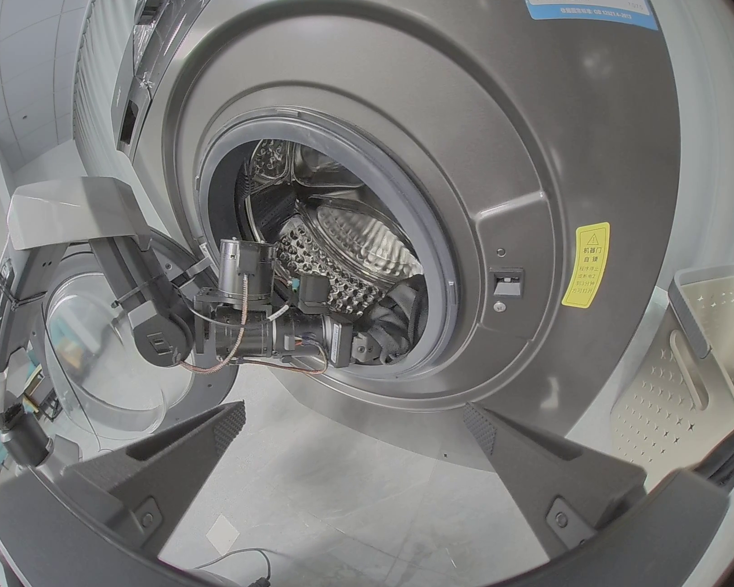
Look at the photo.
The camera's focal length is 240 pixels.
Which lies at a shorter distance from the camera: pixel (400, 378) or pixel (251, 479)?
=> pixel (400, 378)
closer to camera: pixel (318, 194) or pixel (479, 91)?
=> pixel (479, 91)
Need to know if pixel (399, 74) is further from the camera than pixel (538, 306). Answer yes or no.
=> no
